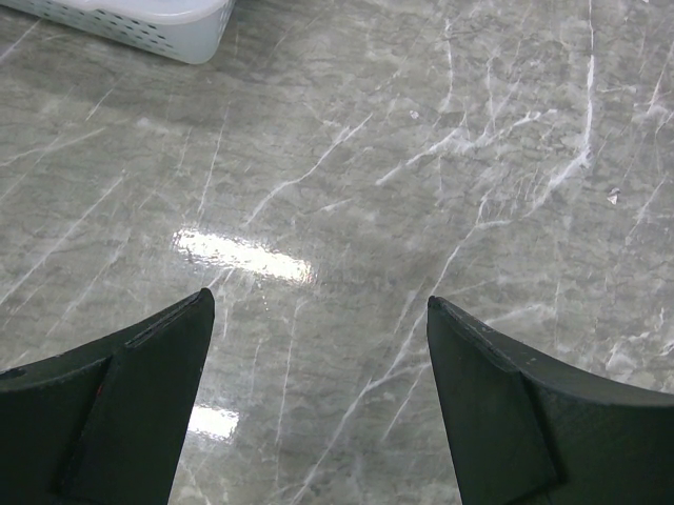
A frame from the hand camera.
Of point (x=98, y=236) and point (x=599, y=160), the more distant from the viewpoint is point (x=599, y=160).
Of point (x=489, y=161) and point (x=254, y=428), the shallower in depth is point (x=254, y=428).
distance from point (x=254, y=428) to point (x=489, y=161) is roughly 266 millimeters
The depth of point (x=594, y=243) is 325 millimeters.
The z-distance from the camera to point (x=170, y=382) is 112 millimeters.
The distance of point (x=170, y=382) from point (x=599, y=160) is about 365 millimeters.
